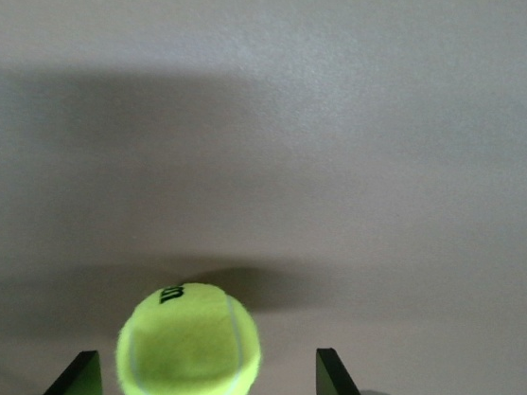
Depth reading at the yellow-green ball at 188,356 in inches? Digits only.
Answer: 6.0
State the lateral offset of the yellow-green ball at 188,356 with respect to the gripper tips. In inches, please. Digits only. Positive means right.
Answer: -0.3
